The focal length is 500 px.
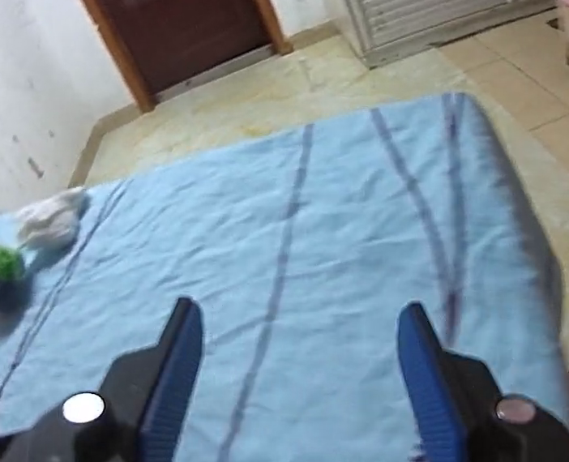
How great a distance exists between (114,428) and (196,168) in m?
0.292

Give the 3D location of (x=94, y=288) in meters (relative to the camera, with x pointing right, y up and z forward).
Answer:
(-0.120, -0.038, 0.299)

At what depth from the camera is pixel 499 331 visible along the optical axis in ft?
0.591

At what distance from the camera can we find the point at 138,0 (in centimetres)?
236.9

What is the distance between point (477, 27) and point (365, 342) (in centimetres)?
217.1

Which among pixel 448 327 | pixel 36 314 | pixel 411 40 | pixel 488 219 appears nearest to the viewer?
pixel 448 327

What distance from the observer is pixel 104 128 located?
2.695 meters

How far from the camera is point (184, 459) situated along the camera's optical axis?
7.39 inches

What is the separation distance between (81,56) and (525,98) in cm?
221.0

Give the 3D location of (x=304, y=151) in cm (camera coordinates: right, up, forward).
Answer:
(1.3, 5.2, 32.1)

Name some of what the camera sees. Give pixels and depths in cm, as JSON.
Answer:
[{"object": "wrapper", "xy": [50, 222], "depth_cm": 34.8}]

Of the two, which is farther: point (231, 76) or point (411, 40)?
point (231, 76)

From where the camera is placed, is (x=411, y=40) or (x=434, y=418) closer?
(x=434, y=418)

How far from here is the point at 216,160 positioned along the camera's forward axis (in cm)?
35.2

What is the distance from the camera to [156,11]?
95.33 inches

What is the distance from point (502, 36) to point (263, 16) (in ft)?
4.073

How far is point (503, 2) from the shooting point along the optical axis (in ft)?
6.308

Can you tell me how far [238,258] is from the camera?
26.9cm
